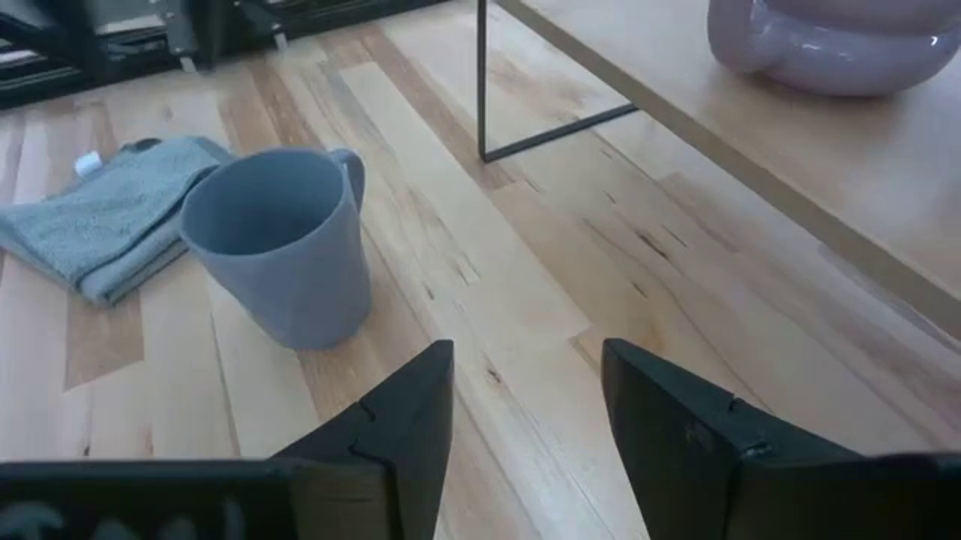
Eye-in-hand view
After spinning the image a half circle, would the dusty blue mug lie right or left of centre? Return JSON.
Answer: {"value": "right"}
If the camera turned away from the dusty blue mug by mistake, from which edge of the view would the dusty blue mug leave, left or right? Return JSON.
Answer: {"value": "left"}
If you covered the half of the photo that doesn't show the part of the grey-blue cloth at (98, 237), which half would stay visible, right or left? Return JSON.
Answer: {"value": "left"}
